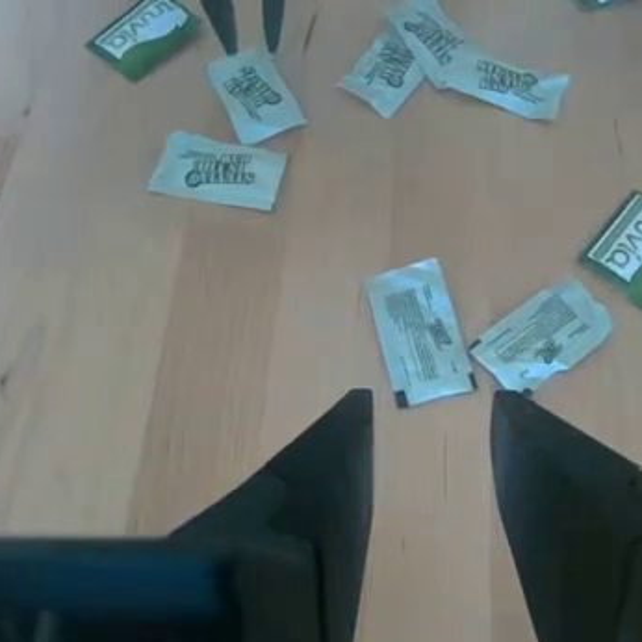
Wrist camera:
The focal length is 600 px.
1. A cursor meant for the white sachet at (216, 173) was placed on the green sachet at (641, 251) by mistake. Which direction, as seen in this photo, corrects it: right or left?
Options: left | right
left
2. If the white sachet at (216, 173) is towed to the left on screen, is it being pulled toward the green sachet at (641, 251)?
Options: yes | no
no
